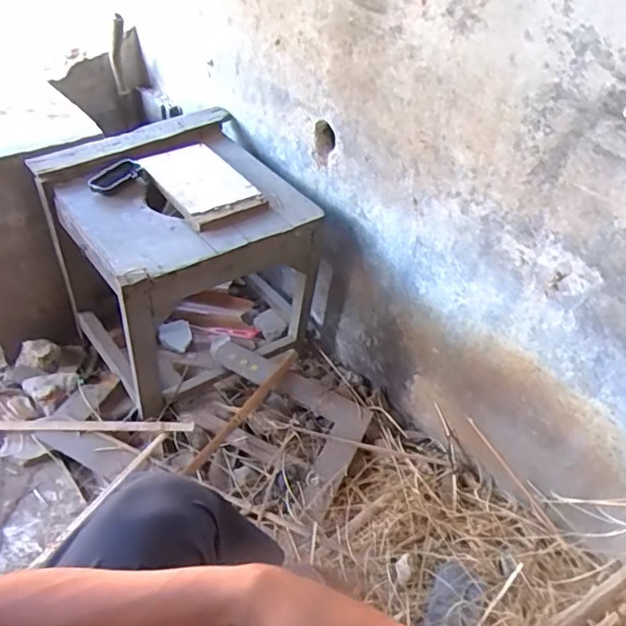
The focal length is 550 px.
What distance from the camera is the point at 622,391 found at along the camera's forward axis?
0.799m

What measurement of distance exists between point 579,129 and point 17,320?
118.4 centimetres

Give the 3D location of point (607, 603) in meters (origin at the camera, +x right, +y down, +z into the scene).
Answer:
(0.345, 0.340, 0.643)

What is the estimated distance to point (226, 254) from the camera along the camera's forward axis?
0.963m

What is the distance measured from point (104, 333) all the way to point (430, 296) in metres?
0.767

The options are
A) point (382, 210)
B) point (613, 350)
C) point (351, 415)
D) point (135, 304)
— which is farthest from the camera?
point (351, 415)

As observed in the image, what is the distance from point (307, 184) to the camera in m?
1.135

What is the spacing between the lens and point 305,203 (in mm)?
1095

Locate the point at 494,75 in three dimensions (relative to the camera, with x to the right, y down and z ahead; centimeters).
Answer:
(24.4, -32.0, 74.0)

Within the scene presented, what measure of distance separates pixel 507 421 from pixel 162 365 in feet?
2.547

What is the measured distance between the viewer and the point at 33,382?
119.4cm

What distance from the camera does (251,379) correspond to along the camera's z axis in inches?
48.69

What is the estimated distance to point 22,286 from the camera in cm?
121.4

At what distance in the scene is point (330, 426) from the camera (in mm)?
1174

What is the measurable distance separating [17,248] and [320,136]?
68.4cm

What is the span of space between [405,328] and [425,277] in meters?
0.145

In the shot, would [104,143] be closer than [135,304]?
No

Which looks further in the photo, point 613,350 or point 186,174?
point 186,174

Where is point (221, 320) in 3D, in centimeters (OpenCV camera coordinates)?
(-23.7, 1.9, 141.7)

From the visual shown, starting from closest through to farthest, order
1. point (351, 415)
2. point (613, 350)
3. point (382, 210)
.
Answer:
1. point (613, 350)
2. point (382, 210)
3. point (351, 415)

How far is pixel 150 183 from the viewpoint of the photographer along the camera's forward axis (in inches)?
42.15

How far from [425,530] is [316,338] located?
1.730ft

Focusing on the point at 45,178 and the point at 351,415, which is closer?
the point at 45,178
